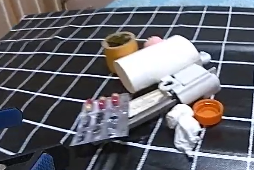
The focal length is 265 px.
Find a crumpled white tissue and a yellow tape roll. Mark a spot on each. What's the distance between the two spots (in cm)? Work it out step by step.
Crumpled white tissue: at (185, 126), depth ~ 24.2 cm
Yellow tape roll: at (119, 48), depth ~ 33.9 cm
Difference in the image plane ~ 11.4 cm
Depth difference = 33.9 - 24.2 = 9.7 cm
Distance = sqrt(difference in the image plane**2 + depth difference**2) = sqrt(11.4**2 + 9.7**2) = 15.0 cm
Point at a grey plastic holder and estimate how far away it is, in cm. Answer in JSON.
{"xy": [192, 81], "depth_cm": 29.0}
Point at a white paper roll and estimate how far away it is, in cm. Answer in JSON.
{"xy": [156, 61], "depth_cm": 32.0}
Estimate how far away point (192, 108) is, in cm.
26.9
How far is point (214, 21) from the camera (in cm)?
44.3
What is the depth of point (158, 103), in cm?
28.7
